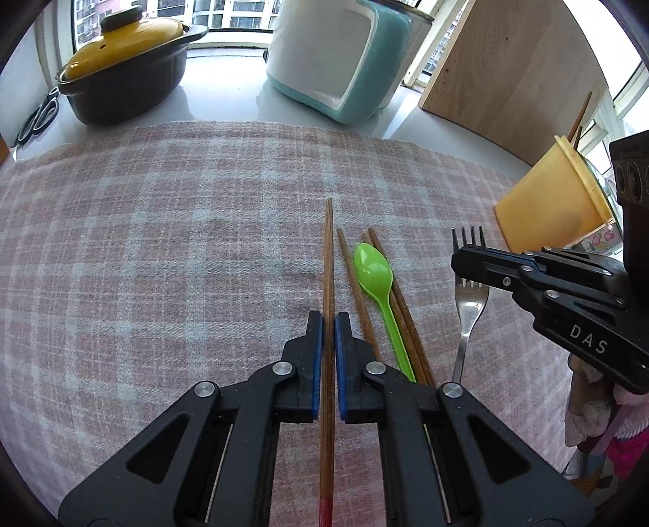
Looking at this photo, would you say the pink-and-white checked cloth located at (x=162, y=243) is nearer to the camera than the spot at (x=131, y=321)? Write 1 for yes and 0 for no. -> 0
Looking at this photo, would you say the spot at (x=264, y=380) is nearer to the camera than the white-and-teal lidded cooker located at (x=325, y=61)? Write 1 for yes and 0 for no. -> 1
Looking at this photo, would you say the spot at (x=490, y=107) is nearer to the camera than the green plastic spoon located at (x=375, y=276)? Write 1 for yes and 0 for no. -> 0
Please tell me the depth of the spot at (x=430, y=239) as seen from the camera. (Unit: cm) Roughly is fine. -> 21 cm
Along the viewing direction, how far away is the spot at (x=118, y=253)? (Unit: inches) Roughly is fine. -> 5 in
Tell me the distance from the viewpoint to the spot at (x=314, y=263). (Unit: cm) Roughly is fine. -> 17 cm
